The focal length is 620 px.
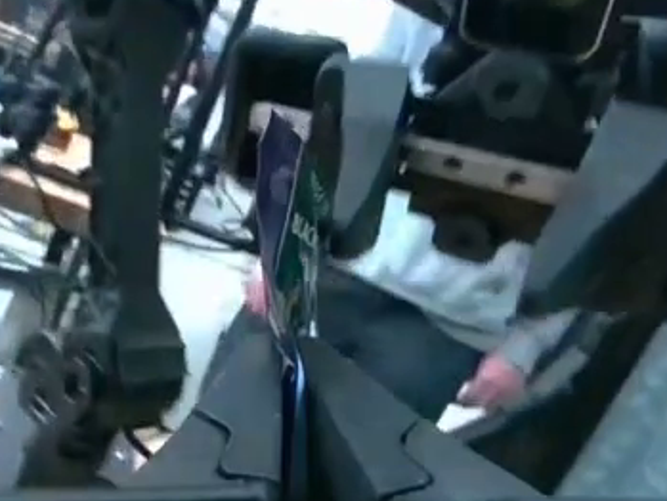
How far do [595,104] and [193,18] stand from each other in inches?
12.18

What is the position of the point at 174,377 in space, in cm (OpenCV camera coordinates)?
(-10.8, 8.6, 40.7)

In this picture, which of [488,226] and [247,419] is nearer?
[247,419]

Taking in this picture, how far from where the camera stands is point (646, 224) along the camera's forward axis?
180 millimetres

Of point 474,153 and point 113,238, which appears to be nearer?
point 474,153

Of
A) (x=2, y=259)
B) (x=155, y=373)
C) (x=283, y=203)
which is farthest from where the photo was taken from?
(x=2, y=259)

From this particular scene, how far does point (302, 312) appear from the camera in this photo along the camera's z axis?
10.2cm

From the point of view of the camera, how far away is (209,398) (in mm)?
77

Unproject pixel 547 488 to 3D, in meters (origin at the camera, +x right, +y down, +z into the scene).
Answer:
(0.174, 0.197, 0.533)

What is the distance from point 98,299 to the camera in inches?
15.36

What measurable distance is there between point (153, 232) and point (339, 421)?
14.36 inches

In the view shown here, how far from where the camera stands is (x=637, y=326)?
505 millimetres

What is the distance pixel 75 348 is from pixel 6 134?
117.0 centimetres

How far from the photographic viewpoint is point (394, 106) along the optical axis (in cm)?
19.5

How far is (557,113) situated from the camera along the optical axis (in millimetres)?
209

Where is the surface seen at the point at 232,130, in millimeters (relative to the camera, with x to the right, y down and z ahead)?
(-38, -45, 230)

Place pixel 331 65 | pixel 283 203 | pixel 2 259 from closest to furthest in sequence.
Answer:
pixel 283 203, pixel 331 65, pixel 2 259

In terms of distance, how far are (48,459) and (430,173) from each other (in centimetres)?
33.1

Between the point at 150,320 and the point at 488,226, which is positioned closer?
the point at 488,226

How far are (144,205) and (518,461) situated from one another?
356mm

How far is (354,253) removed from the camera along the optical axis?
0.156m

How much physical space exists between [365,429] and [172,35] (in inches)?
15.96

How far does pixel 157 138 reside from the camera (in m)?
0.422
